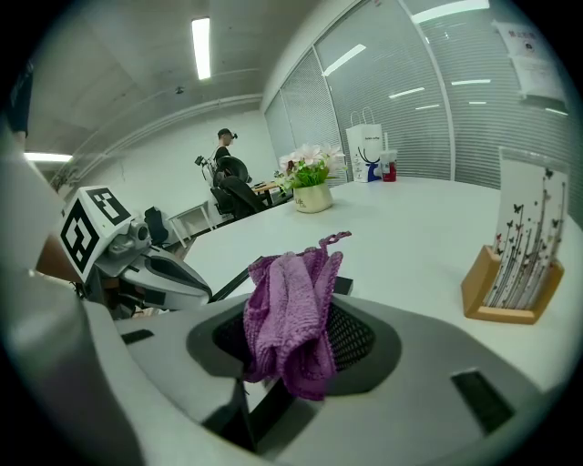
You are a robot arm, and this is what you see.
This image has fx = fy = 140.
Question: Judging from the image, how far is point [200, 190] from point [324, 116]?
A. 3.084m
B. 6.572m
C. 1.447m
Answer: A

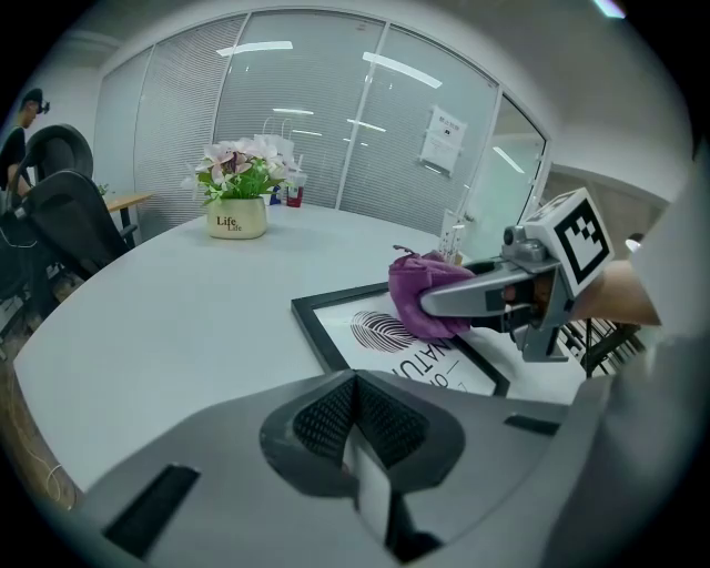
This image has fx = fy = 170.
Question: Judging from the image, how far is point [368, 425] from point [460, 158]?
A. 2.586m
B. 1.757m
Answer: B

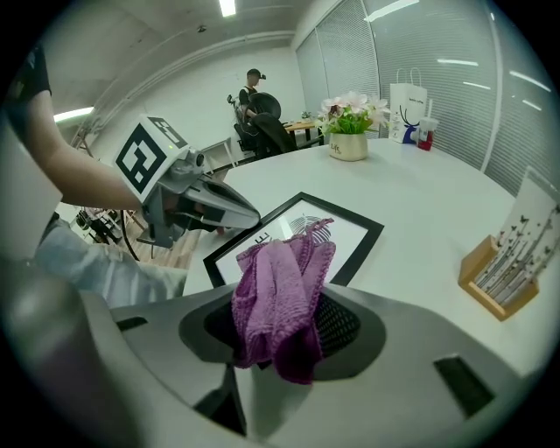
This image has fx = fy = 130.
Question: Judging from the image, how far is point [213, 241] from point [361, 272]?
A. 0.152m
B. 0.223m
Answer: B

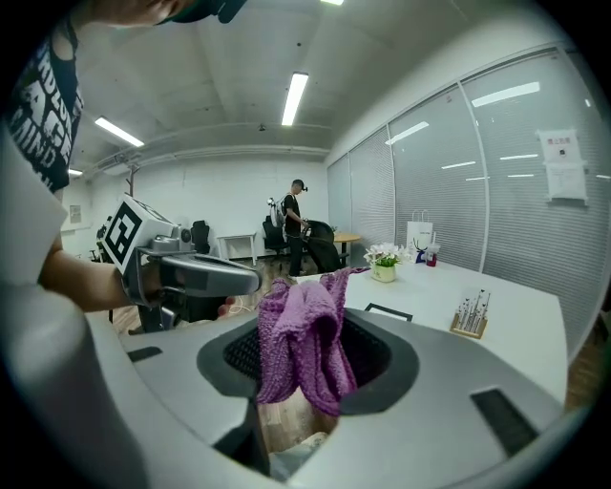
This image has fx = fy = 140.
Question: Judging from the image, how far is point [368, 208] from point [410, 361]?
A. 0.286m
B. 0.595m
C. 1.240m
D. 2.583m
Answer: D

